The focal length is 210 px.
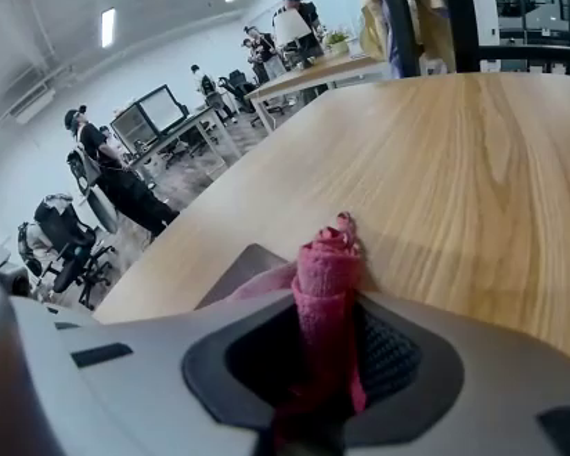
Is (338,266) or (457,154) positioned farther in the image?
(457,154)

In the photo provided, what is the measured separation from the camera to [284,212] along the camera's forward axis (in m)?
0.21

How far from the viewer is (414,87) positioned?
267mm

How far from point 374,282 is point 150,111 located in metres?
2.55

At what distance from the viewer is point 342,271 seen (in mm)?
83

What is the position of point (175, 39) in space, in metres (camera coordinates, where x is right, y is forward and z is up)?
(-2.817, 3.447, 4.131)

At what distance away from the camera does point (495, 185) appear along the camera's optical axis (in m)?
0.11

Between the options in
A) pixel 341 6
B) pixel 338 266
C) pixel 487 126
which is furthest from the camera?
pixel 341 6

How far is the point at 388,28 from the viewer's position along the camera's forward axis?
0.33 meters

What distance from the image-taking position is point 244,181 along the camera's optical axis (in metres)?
0.30

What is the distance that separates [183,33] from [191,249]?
19.801 ft

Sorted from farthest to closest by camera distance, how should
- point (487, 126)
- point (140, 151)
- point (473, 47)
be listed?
1. point (140, 151)
2. point (473, 47)
3. point (487, 126)

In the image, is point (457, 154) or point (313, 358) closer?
point (313, 358)

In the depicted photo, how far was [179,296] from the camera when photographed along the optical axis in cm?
20.0

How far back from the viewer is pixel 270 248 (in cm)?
18.5

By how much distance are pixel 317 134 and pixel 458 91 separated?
23.9cm

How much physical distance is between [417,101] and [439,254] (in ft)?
0.86

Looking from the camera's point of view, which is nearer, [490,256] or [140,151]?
[490,256]

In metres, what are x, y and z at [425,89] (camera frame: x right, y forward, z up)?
(0.234, 0.248, 0.232)

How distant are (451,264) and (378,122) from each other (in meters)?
0.22

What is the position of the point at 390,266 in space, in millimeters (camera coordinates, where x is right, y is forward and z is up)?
(66, 122, -26)

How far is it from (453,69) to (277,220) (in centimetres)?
64.2

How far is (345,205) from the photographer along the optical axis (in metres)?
0.17
